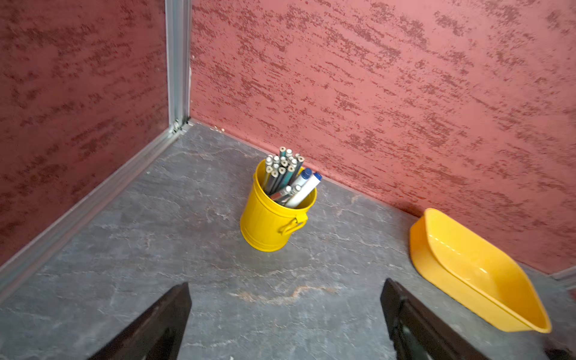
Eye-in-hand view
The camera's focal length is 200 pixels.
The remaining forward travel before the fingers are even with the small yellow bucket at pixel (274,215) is 16.1 centimetres.
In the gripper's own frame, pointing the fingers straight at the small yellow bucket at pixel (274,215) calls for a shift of 1.5 centimetres left and 7.7 centimetres down.
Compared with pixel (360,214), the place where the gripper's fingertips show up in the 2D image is lower.
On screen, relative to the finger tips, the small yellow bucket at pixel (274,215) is higher.
